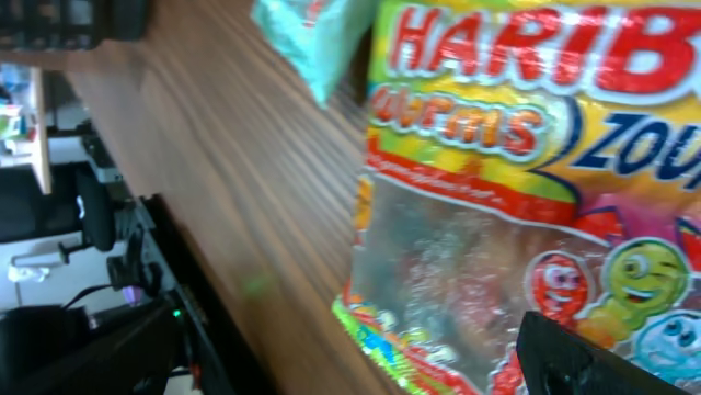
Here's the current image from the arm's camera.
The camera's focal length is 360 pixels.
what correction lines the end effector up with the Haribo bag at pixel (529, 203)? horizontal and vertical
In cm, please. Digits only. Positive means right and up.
+5, +3
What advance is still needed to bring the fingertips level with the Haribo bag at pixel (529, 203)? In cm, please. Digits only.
2
